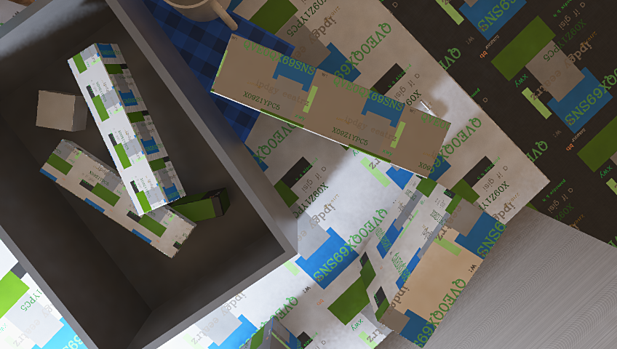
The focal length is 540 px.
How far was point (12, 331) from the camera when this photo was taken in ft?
2.581

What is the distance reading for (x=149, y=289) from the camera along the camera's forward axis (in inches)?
30.66

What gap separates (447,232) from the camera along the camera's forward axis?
1.829 ft

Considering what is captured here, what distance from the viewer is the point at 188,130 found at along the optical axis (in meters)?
0.748

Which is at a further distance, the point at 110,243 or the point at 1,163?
the point at 110,243

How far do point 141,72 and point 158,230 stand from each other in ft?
0.751

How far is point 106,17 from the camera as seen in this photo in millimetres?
704

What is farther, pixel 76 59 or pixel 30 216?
pixel 30 216

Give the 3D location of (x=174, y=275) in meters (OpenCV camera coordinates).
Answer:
(-0.194, 0.145, 0.776)

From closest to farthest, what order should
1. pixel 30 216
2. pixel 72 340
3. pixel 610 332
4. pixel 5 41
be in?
1. pixel 5 41
2. pixel 30 216
3. pixel 610 332
4. pixel 72 340

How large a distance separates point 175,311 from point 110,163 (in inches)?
9.02

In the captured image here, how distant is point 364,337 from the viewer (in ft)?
2.623

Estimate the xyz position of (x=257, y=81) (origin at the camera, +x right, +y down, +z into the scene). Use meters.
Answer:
(-0.044, -0.082, 0.473)

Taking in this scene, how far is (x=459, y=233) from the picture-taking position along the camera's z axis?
1.831 feet

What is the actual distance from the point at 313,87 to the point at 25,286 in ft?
1.855

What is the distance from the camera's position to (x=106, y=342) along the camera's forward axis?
0.636 meters

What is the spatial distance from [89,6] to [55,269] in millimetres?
313

